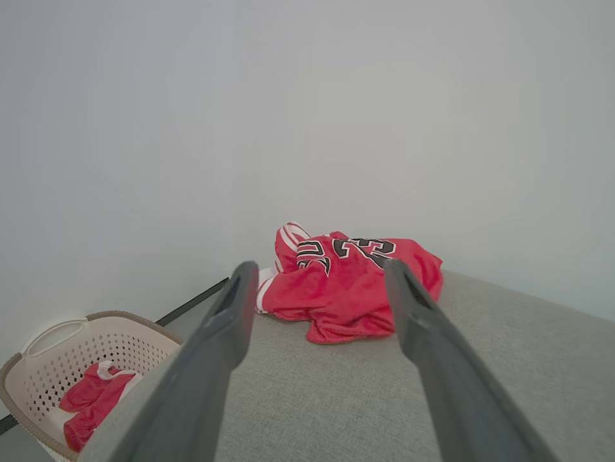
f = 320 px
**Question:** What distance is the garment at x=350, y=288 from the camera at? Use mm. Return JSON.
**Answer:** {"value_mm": 346}

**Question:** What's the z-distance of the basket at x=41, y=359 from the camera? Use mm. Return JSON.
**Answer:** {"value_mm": 595}

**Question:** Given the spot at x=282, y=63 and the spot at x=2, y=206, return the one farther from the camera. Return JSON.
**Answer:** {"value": "spot at x=282, y=63"}

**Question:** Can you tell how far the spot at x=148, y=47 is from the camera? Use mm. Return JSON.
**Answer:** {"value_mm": 641}

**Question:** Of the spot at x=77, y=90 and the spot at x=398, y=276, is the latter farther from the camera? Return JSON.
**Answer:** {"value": false}

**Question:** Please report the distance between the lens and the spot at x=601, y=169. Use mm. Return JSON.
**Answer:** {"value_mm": 503}

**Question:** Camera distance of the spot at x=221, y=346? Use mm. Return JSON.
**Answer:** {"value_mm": 78}

